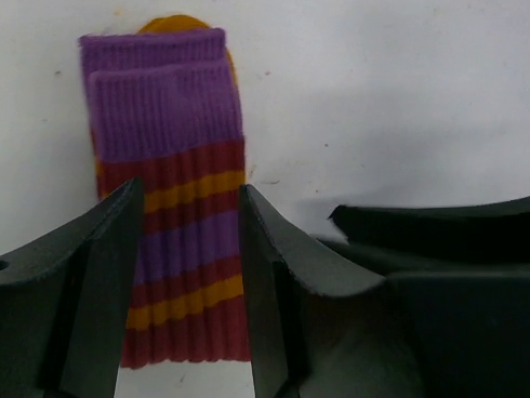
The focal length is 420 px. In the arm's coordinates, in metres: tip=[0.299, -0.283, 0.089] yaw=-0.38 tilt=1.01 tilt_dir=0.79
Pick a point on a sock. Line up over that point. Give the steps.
Sock: at (166, 111)
Going straight down, the gripper lands at: (115, 177)
Offset right in the image ≈ 0.013 m
Offset up in the image ≈ 0.032 m
Image right, in the arm's axes = (cos(yaw), sin(yaw)) = (cos(-0.38), sin(-0.38)) = (0.929, -0.371)
Image up, in the arm's axes = (-sin(yaw), cos(yaw)) = (0.371, 0.929)
Move = offset right × image right + offset up × image up = 0.013 × (0.929, -0.371) + 0.032 × (0.371, 0.929) = (0.024, 0.025) m
New position = tip + move = (0.299, -0.283) + (0.024, 0.025) = (0.323, -0.258) m
Distance to move = √(0.024² + 0.025²) = 0.035 m
Lined up already (within 0.02 m)? 0.035 ≥ 0.02, so no
